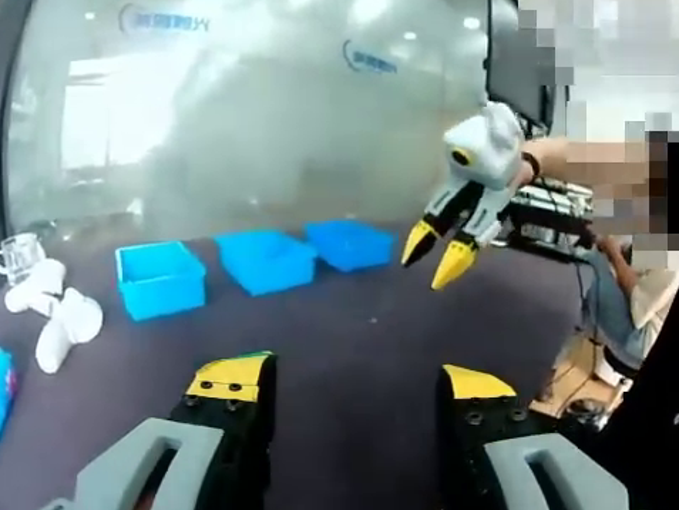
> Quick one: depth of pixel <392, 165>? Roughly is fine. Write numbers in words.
Nine hundred eighty-two millimetres
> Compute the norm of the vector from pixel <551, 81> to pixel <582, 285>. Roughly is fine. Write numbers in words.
One thousand eighteen millimetres
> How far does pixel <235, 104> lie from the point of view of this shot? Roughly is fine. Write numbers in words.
Six hundred thirty-seven millimetres
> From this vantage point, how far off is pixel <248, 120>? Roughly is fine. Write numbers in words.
Six hundred seventy millimetres
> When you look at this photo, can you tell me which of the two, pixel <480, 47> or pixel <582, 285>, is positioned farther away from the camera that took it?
Pixel <480, 47>
